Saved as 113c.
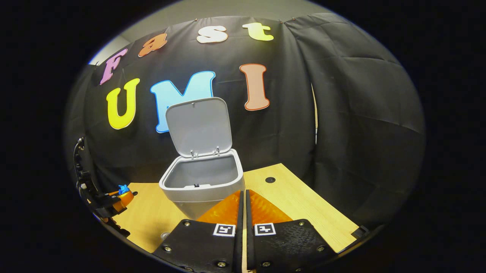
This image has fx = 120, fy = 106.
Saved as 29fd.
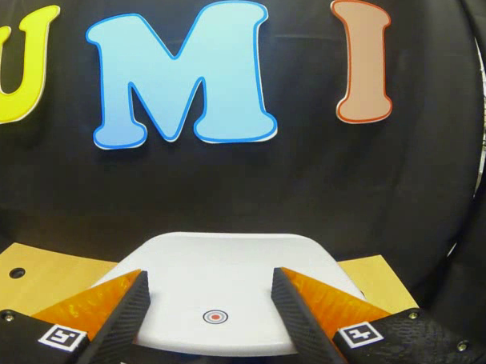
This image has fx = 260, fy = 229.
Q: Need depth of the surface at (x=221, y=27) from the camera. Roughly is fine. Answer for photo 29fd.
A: The depth is 14 inches.
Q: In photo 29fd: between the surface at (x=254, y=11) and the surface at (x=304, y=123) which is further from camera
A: the surface at (x=304, y=123)
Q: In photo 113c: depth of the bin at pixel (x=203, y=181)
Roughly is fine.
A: I'd say 16 inches.
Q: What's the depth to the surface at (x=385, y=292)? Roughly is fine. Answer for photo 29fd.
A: Roughly 19 inches.
